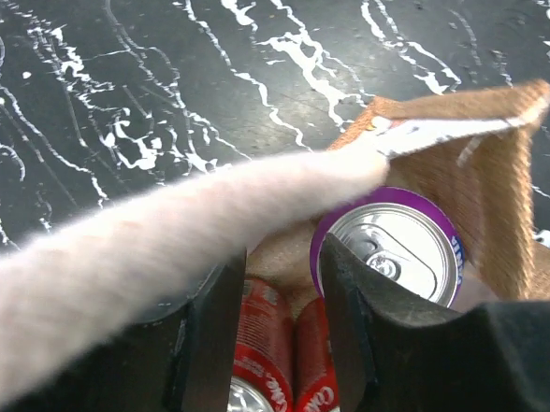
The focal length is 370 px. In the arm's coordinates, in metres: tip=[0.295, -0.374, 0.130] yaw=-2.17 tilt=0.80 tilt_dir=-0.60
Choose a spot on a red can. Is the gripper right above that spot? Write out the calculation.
Red can: pixel (265, 335)
Spot straight below the gripper: (284, 208)
Gap right in the picture ~ -0.008 m
Gap up in the picture ~ -0.055 m
Picture right, in the arm's axes = (cos(yaw), sin(yaw)) = (cos(-2.17), sin(-2.17)) = (-0.564, -0.826)
Picture up, in the arm's axes = (-sin(yaw), cos(yaw)) = (0.826, -0.564)
Move = gap right * picture right + gap up * picture up = -0.008 * (-0.564, -0.826) + (-0.055) * (0.826, -0.564) = (-0.041, 0.038) m
Target = tip + move = (0.295, -0.374) + (-0.041, 0.038) = (0.254, -0.336) m
Distance to move = sqrt((-0.041)**2 + 0.038**2) = 0.056 m
Lined up (within 0.02 m)? 0.056 >= 0.02, so no
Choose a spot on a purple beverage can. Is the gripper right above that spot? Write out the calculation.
Purple beverage can: pixel (393, 228)
Spot straight below the gripper: (284, 208)
Gap right in the picture ~ 0.050 m
Gap up in the picture ~ 0.004 m
Picture right, in the arm's axes = (cos(yaw), sin(yaw)) = (cos(-2.17), sin(-2.17)) = (-0.564, -0.826)
Picture up, in the arm's axes = (-sin(yaw), cos(yaw)) = (0.826, -0.564)
Move = gap right * picture right + gap up * picture up = 0.050 * (-0.564, -0.826) + 0.004 * (0.826, -0.564) = (-0.025, -0.044) m
Target = tip + move = (0.295, -0.374) + (-0.025, -0.044) = (0.270, -0.418) m
Distance to move = sqrt((-0.025)**2 + (-0.044)**2) = 0.051 m
Lined up (within 0.02 m)? 0.051 >= 0.02, so no
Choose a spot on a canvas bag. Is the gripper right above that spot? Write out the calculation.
Canvas bag: pixel (474, 176)
Spot straight below the gripper: (284, 208)
Gap right in the picture ~ 0.072 m
Gap up in the picture ~ 0.027 m
Picture right, in the arm's axes = (cos(yaw), sin(yaw)) = (cos(-2.17), sin(-2.17)) = (-0.564, -0.826)
Picture up, in the arm's axes = (-sin(yaw), cos(yaw)) = (0.826, -0.564)
Move = gap right * picture right + gap up * picture up = 0.072 * (-0.564, -0.826) + 0.027 * (0.826, -0.564) = (-0.018, -0.075) m
Target = tip + move = (0.295, -0.374) + (-0.018, -0.075) = (0.277, -0.449) m
Distance to move = sqrt((-0.018)**2 + (-0.075)**2) = 0.077 m
Lined up (within 0.02 m)? 0.077 >= 0.02, so no
